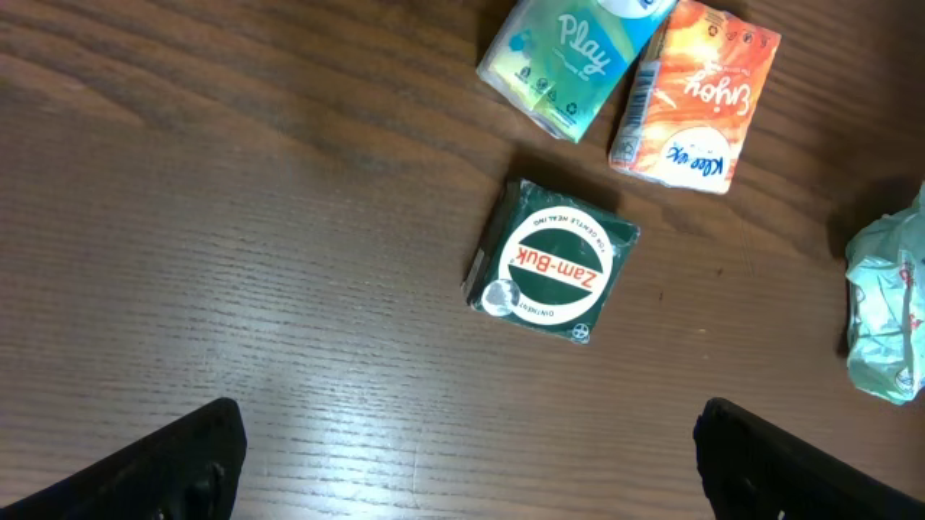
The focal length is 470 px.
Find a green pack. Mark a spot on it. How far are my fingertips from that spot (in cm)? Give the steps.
Where the fingertips would meet: at (461, 427), depth ≈ 9.5 cm
Green pack: at (557, 244), depth ≈ 20.6 cm
Ahead = object depth − fingertip depth = 20.6 − 9.5 = 11.1 cm
Right of the fingertips ≈ 4.1 cm
Down from the fingertips ≈ -4.1 cm
Straight-line distance = √(ahead² + right² + down²) = √(11.1² + 4.1² + (-4.1)²) = 12.5 cm
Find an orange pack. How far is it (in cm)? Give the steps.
Location: (704, 65)
Edge pixels: (636, 79), (751, 119)
Span in pixels = √((751 − 636)² + (119 − 79)²) = 122 px
Physical span ≈ 5.5 cm
Depth = focal length × physical span / span in pixels = 470 × 5.5 / 122 = 21.2 cm
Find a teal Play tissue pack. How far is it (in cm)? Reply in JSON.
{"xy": [570, 42], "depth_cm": 18.1}
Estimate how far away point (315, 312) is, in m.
0.216
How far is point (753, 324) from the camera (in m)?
0.278
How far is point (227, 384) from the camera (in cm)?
21.5
